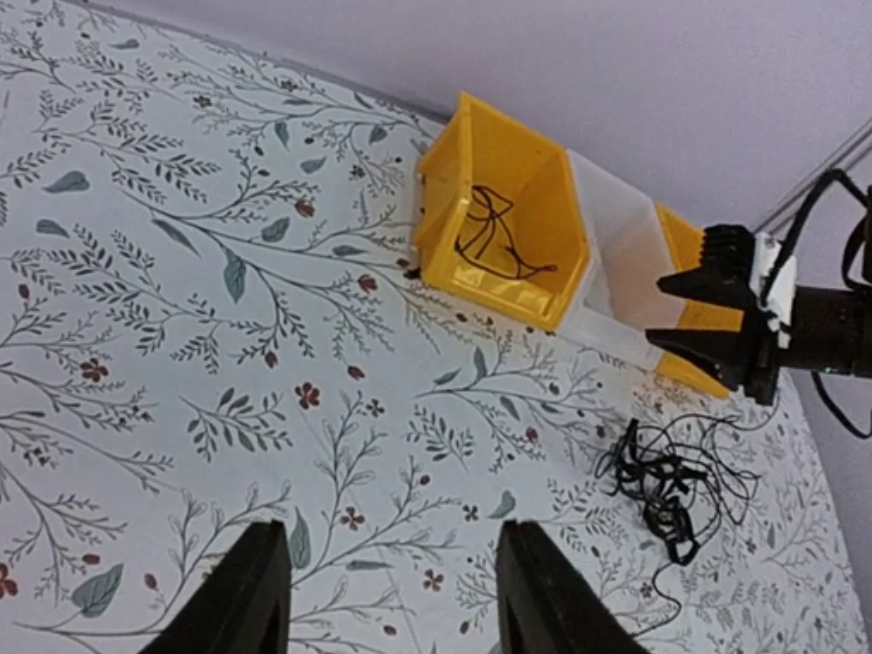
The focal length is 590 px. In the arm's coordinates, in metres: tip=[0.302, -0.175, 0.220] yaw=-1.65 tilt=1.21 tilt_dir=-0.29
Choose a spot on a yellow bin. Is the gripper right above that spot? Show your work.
Yellow bin: pixel (498, 237)
Where the gripper would land: (176, 608)
Gap right in the picture: about 0.219 m
Gap up in the picture: about 0.327 m
Picture right, in the arm's axes = (cos(yaw), sin(yaw)) = (cos(-1.65), sin(-1.65)) = (-0.079, -0.997)
Picture up, in the arm's axes = (-sin(yaw), cos(yaw)) = (0.997, -0.079)
Move = gap right * picture right + gap up * picture up = 0.219 * (-0.079, -0.997) + 0.327 * (0.997, -0.079) = (0.309, -0.244) m
Target = tip + move = (0.302, -0.175) + (0.309, -0.244) = (0.611, -0.419) m
Distance to move = sqrt(0.309^2 + (-0.244)^2) = 0.394 m
Lined up (within 0.02 m)? 0.394 >= 0.02, so no
